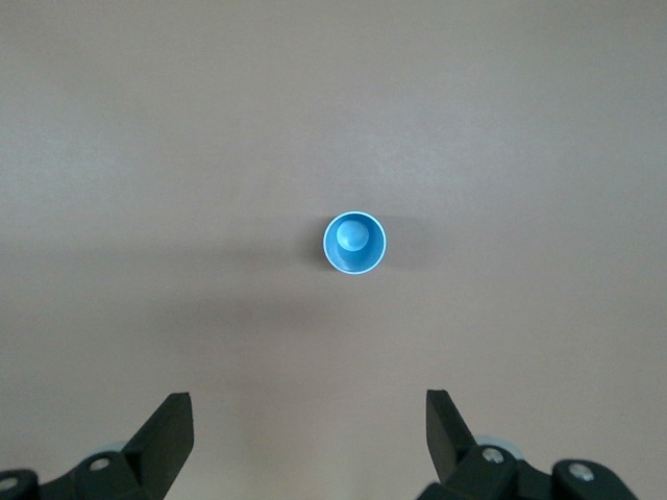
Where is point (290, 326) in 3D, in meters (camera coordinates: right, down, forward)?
(-0.071, 0.117, 0.628)

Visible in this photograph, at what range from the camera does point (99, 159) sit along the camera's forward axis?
599mm

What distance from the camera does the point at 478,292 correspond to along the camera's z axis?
61.1 centimetres

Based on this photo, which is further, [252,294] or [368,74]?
[252,294]

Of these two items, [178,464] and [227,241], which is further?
[227,241]

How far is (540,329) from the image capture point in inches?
24.27

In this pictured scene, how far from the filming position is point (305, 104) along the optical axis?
0.578 m

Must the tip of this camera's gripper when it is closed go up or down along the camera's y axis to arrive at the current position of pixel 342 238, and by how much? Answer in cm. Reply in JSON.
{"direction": "up", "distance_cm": 8.0}

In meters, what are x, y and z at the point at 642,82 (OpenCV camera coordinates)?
(0.429, -0.236, 0.559)

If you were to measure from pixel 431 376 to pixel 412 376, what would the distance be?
3.1cm

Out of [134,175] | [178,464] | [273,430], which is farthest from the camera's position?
[273,430]

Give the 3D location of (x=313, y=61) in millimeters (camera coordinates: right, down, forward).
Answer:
(-33, -269, 569)

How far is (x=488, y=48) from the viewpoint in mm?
559

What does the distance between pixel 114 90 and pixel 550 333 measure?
2.458ft

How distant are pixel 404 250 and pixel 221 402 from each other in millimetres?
382

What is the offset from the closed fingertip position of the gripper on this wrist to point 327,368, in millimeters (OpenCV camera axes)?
(-2, 124, 473)

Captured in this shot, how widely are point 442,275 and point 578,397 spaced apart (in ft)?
0.972

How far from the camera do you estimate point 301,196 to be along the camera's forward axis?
1.964 ft

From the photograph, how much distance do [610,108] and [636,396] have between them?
0.442 m

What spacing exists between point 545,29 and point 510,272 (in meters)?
0.344

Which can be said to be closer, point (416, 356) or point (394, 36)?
point (394, 36)

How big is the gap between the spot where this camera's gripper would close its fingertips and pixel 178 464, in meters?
0.053

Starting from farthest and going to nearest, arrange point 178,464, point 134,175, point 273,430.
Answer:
point 273,430
point 134,175
point 178,464

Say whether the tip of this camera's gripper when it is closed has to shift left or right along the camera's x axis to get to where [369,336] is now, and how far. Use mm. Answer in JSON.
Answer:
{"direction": "right", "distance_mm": 62}

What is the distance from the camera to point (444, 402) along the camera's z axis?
5.31 inches

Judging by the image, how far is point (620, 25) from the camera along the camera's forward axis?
549mm

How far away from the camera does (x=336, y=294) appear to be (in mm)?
619
